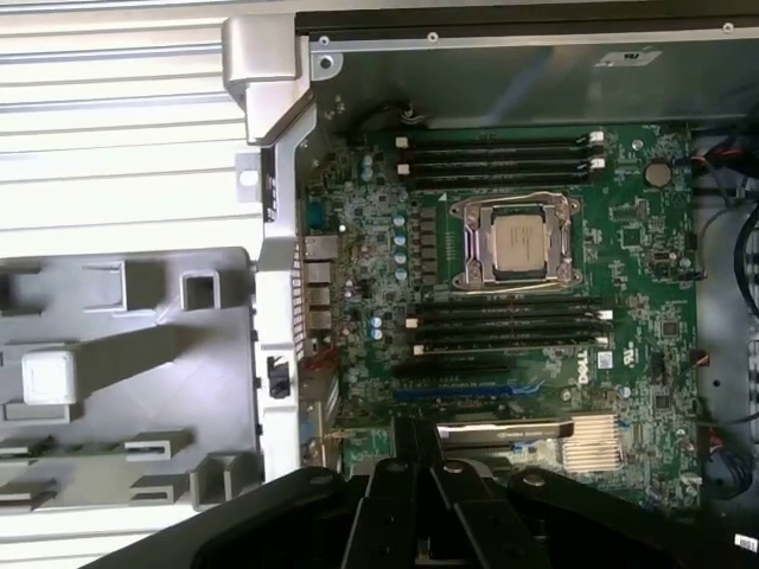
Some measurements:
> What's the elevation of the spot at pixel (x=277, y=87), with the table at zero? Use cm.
About 16.2cm.
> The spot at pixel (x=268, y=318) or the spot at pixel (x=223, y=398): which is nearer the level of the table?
The spot at pixel (x=223, y=398).
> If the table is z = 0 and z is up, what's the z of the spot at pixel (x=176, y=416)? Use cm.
About 0.0cm.
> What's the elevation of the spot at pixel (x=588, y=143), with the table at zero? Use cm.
About 2.3cm.
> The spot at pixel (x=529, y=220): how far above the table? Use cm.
About 1.8cm.
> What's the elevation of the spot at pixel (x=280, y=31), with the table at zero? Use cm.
About 16.6cm.
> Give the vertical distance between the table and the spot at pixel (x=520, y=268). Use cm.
About 1.7cm.
